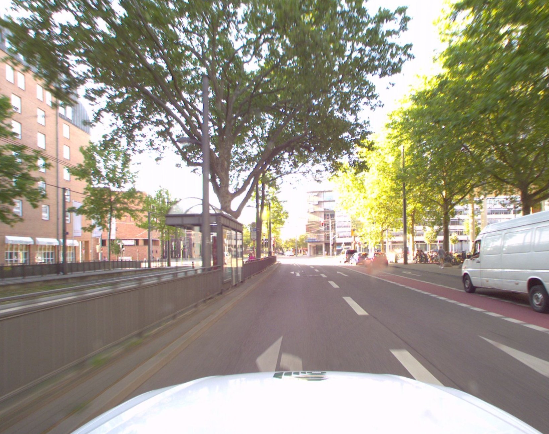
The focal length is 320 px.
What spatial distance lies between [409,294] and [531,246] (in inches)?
162

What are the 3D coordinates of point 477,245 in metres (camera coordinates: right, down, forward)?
(7.25, 0.97, 11.06)

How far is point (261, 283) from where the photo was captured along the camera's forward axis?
15629mm

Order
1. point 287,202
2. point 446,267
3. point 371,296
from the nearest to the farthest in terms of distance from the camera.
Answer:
point 371,296
point 446,267
point 287,202

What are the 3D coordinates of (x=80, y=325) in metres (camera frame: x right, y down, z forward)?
(-2.22, 1.24, 3.79)

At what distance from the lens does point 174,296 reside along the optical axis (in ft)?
21.6

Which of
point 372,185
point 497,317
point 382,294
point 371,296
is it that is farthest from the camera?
point 372,185

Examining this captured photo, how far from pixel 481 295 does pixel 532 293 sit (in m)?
2.87

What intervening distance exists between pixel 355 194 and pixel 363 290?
31.8m

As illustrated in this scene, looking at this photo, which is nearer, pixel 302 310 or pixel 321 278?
pixel 302 310

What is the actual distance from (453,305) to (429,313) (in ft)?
5.45

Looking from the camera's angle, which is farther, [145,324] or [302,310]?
[302,310]

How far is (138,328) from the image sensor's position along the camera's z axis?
5050 millimetres

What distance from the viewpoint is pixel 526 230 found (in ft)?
27.4

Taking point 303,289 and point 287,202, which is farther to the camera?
point 287,202

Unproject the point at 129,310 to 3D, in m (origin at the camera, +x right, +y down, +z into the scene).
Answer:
(-2.12, 1.36, 4.80)

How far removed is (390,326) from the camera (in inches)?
247

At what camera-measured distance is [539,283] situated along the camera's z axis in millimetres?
7800

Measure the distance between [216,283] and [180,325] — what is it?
3.55 meters

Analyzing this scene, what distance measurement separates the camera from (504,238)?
9.28m

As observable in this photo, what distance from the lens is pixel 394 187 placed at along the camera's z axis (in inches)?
1512

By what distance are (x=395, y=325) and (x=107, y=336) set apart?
5159mm

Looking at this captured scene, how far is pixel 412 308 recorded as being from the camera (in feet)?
27.8
